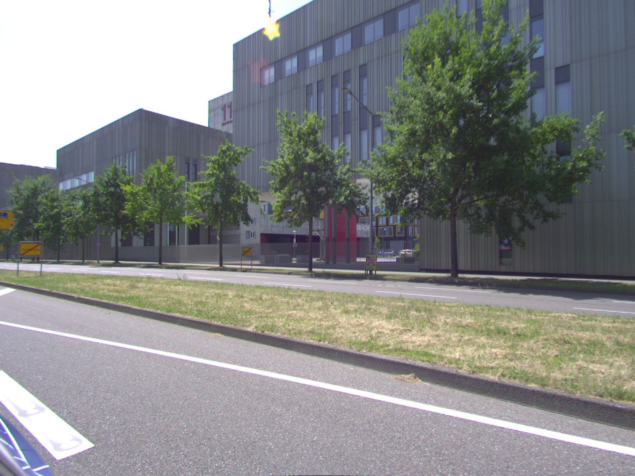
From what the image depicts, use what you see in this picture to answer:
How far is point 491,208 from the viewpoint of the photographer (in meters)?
21.9

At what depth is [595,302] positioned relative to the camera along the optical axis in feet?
38.3

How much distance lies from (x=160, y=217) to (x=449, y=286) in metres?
28.2

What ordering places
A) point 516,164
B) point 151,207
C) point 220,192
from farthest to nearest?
1. point 151,207
2. point 220,192
3. point 516,164

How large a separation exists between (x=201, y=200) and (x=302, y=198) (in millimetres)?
11414

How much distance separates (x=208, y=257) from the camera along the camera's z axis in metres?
45.5

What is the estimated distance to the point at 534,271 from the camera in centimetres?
2338

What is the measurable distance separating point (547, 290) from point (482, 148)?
21.3 ft

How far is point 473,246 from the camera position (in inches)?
1016

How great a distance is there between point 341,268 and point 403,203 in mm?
12668

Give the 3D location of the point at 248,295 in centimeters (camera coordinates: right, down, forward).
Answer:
(-179, 146, 1033)

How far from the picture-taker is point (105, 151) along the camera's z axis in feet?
215

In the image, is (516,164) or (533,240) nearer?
(516,164)

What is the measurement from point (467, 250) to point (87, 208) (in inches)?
1548

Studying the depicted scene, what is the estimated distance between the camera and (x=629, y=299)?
12447mm

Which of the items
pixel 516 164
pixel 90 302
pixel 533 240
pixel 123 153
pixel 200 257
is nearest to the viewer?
pixel 90 302

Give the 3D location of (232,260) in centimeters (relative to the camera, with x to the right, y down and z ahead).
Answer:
(-903, 234, 4242)

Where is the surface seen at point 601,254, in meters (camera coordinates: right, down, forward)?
(15.40, 0.89, 21.28)

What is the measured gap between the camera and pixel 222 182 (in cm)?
3100

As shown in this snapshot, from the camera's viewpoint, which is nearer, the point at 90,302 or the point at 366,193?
the point at 90,302

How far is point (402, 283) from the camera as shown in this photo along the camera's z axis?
1923 centimetres

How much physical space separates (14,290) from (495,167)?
1894cm

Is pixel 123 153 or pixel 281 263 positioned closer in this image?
pixel 281 263
